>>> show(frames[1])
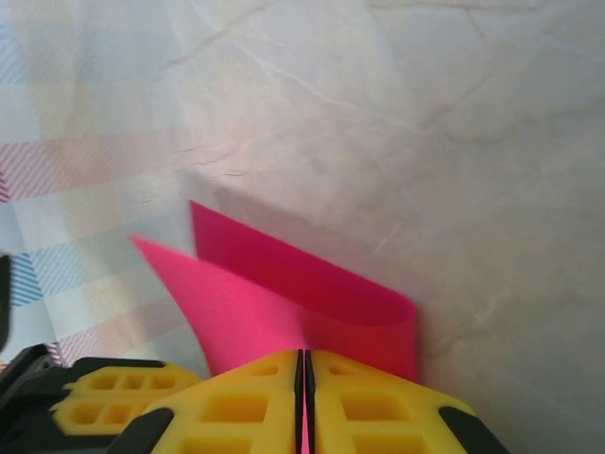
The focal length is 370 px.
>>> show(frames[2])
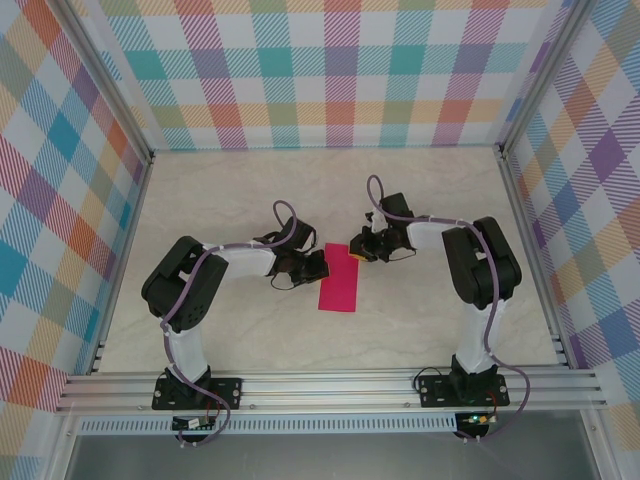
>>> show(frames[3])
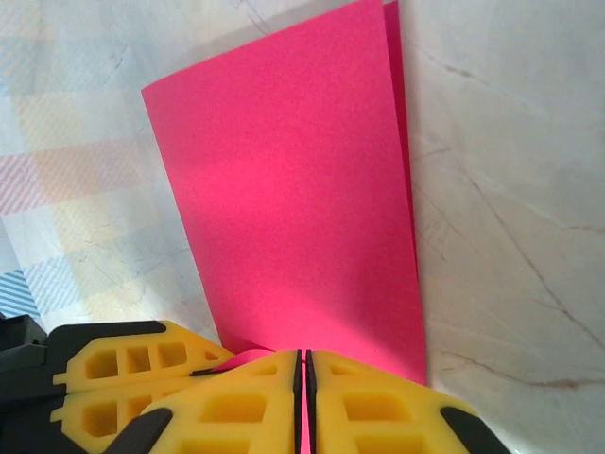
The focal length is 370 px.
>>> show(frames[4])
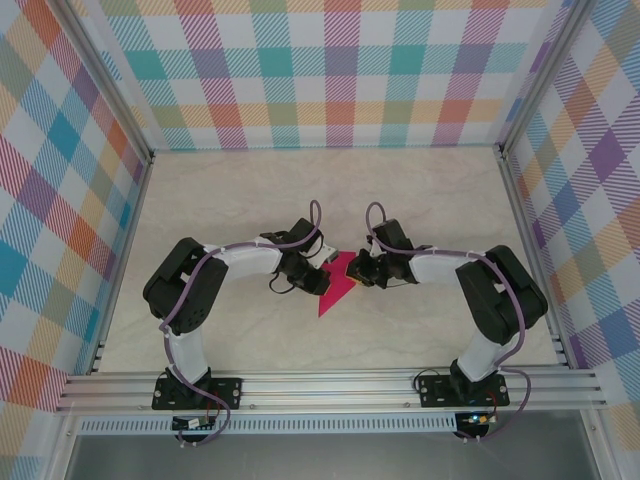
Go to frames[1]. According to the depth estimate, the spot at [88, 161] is twenty-one centimetres from the camera.
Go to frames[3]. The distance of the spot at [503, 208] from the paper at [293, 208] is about five centimetres.
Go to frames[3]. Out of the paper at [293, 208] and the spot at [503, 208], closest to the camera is the spot at [503, 208].
